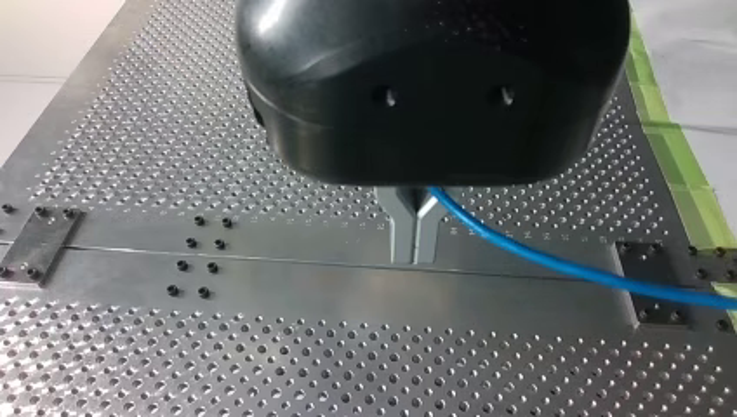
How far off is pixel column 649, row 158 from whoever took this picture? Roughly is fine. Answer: Around 26 inches.
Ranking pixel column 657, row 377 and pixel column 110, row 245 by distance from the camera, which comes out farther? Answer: Pixel column 110, row 245 is further.
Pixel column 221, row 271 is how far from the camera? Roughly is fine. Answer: It's about 21 inches away.
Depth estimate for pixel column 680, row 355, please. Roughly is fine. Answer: The camera is 19 inches from pixel column 680, row 355.
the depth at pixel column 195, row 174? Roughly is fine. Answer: It's roughly 25 inches from the lens.
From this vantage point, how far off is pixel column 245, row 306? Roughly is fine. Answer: 20 inches from the camera.
